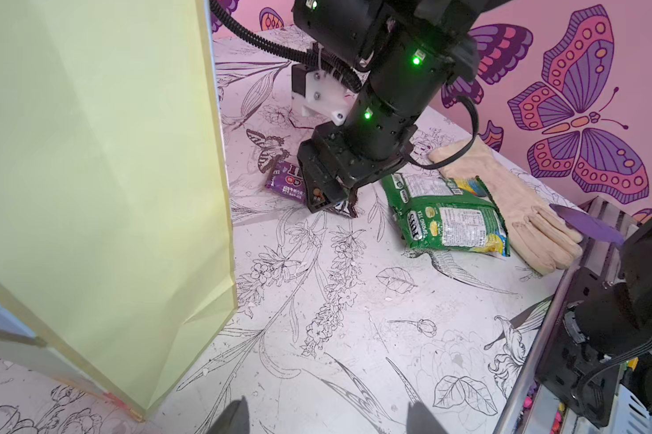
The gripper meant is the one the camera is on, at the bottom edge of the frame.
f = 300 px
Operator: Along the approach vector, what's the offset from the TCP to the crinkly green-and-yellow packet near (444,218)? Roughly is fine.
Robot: 29 centimetres
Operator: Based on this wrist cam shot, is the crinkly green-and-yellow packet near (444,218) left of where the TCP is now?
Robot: no
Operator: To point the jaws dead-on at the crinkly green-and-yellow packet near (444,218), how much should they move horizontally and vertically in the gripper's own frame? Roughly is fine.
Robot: 15 centimetres right and 5 centimetres down
